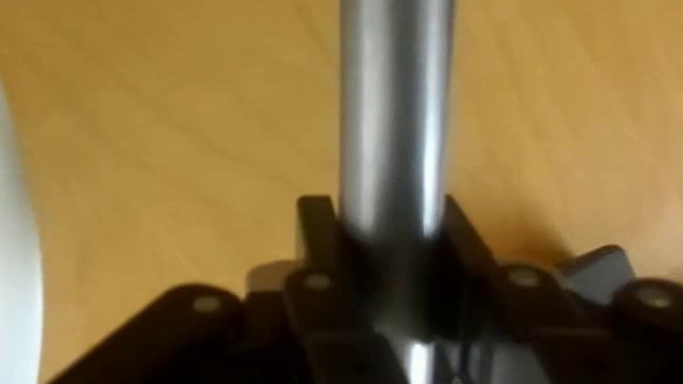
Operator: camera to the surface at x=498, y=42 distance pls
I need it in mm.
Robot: 315 millimetres
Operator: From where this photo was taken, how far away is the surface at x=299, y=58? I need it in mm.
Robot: 302 millimetres
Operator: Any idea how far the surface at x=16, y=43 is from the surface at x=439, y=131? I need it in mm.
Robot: 198 millimetres
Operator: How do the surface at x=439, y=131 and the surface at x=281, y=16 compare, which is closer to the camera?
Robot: The surface at x=439, y=131
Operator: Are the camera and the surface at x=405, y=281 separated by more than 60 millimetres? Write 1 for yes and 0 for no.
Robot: 1
